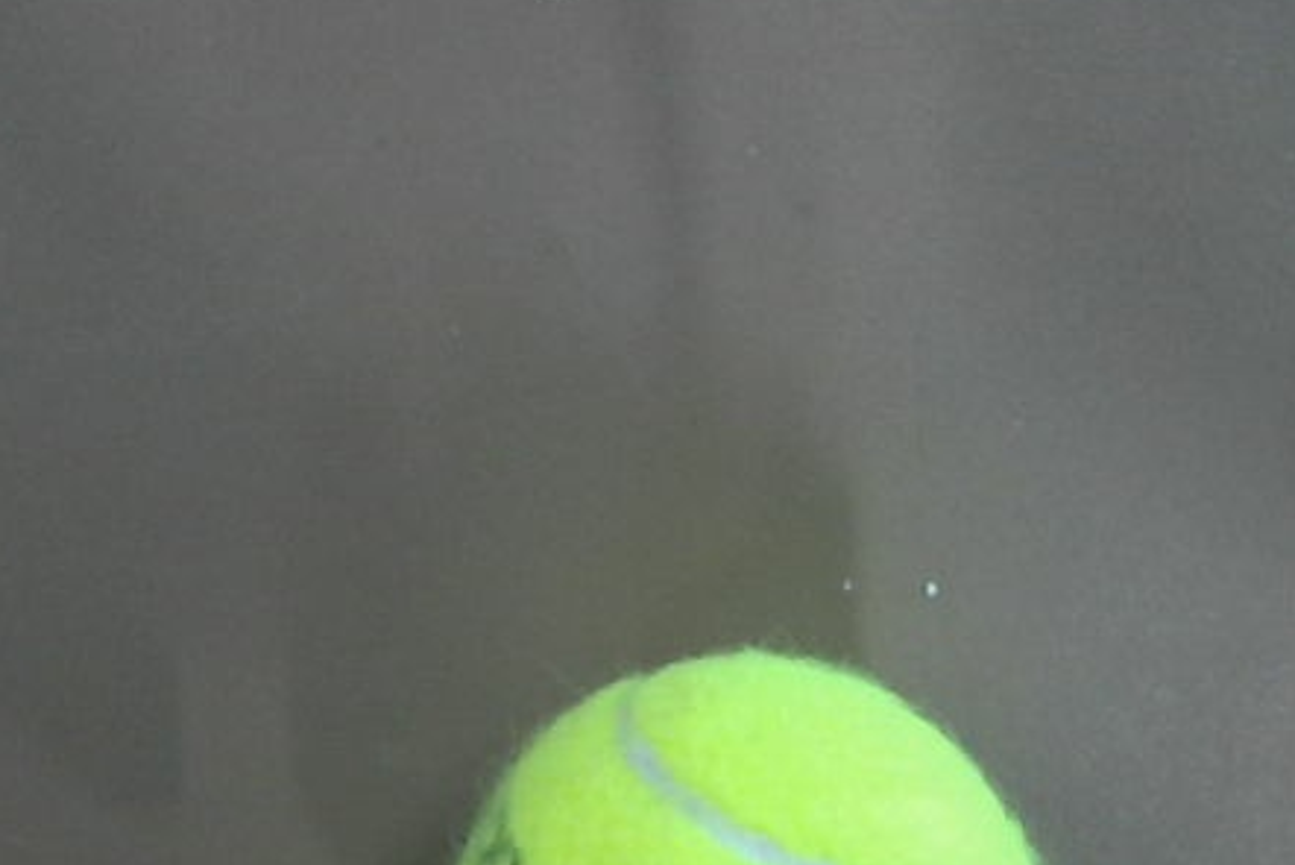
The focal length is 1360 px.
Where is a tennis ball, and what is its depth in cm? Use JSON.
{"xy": [733, 804], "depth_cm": 13.3}
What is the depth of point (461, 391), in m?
0.18
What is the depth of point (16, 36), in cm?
17.9
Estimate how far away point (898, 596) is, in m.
0.18
